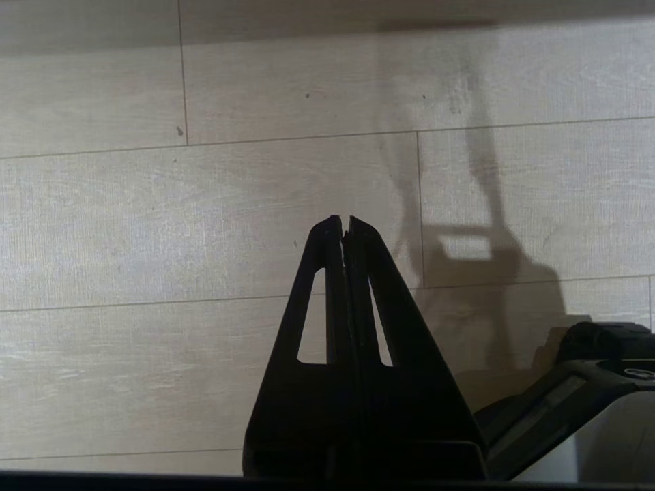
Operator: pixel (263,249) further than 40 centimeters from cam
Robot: yes
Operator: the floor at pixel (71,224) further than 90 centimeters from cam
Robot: no
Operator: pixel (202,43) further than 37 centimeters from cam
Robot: yes
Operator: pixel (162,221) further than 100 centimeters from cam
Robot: no
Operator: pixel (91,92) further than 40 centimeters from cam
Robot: yes
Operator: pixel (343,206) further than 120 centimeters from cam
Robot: no
